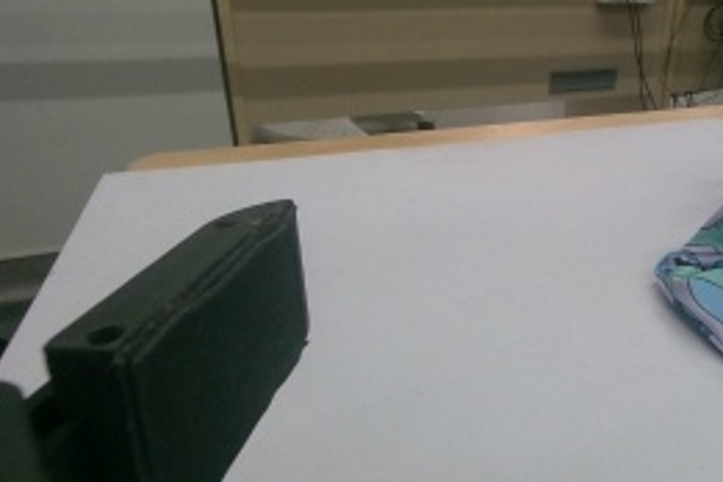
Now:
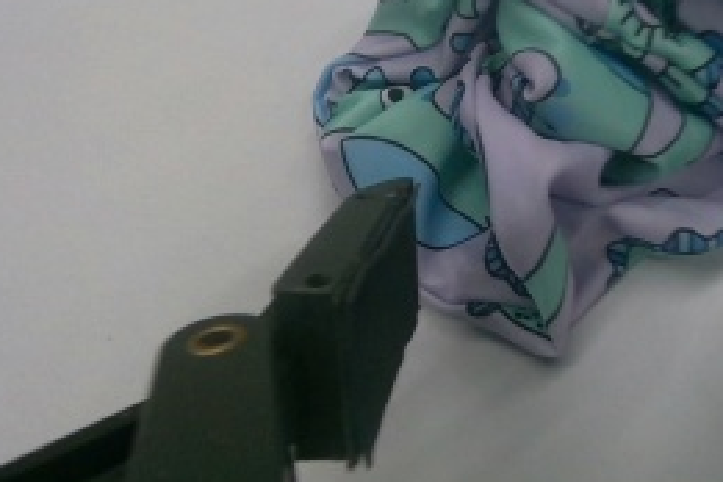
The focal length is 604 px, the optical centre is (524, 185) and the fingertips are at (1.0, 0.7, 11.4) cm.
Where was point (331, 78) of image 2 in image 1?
[667, 260]
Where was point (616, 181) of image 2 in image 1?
out of view
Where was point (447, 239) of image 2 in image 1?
out of view
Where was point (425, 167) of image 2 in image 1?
out of view
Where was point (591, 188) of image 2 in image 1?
out of view
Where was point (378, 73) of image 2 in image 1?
[695, 260]
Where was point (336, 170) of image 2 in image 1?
[681, 290]
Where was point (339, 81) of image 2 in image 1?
[672, 261]
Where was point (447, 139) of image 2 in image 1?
out of view
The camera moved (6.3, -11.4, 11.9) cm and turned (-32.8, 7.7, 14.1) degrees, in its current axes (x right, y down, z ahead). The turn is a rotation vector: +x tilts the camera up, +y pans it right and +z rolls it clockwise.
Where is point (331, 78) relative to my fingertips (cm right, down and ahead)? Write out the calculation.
Match in image 1: (667, 260)
Lens distortion: small
Without the rotation = (667, 260) rotated by (32.8, -7.7, -14.1) degrees = (562, -132)
Disparity in x = 562 - 331 = 231 px
Pixels from centre = 562 - 524 = 38 px
Depth = (focal length * move right - pixels from centre * move ahead) / disparity = (604 * 6.3 - 38 * 11.9) / 231 = (3805.2 - 452.2) / 231 = 3353 / 231 = 14.5 cm
Right of the camera = (x - centre x) * depth / focal length = (331 - 524) * 14.5 / 604 = -4.6 cm
Down from the camera = (y - centre y) * depth / focal length = (78 - 185) * 14.5 / 604 = -2.6 cm
From the fingertips = (right, down, depth) - fingertips = (-4.6, -2.6, 14.5) - (1.0, 0.7, 11.4) = (-5.6, -3.3, 3.1) cm
Between the fingers? no
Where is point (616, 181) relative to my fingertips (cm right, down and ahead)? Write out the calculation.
Match in image 1: out of view, so can't triangulate
Depth: about 11.9 cm
Right of the camera = (x - centre x) * depth / focal length = (616 - 524) * 11.9 / 604 = 1.8 cm
Down from the camera = (y - centre y) * depth / focal length = (181 - 185) * 11.9 / 604 = -0.1 cm
From the fingertips = (right, down, depth) - fingertips = (1.8, -0.1, 11.9) - (1.0, 0.7, 11.4) = (0.8, -0.8, 0.5) cm
Between the fingers? maybe
